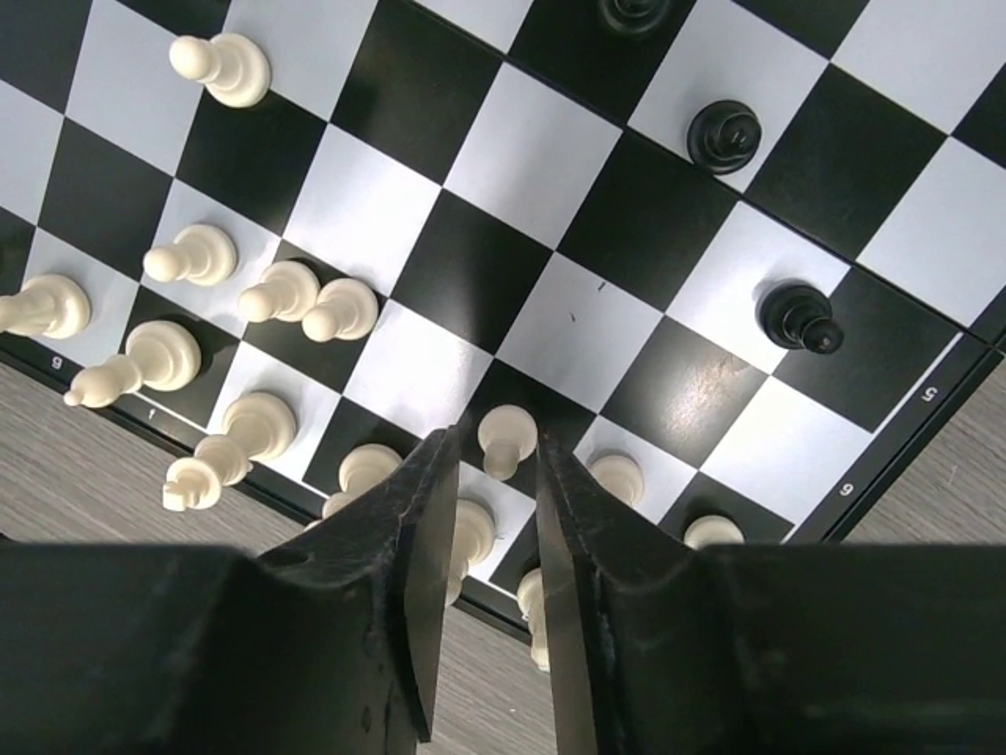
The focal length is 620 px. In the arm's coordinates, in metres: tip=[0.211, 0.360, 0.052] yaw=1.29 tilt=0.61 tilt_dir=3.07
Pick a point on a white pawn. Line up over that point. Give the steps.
White pawn: at (506, 427)
Going straight down, the gripper lands at: (496, 444)
Gap right in the image: about 0.001 m
Gap up in the image: about 0.002 m
Image right, in the arm's axes = (cos(yaw), sin(yaw)) = (cos(1.29), sin(1.29)) = (0.277, 0.961)
Image up, in the arm's axes = (-sin(yaw), cos(yaw)) = (-0.961, 0.277)
Move = gap right * image right + gap up * image up = 0.001 * (0.277, 0.961) + 0.002 * (-0.961, 0.277) = (-0.002, 0.002) m
New position = tip + move = (0.211, 0.360) + (-0.002, 0.002) = (0.209, 0.362) m
Distance to move = sqrt((-0.002)^2 + 0.002^2) = 0.003 m
Already lined up (within 0.02 m)? 0.003 < 0.02, so yes
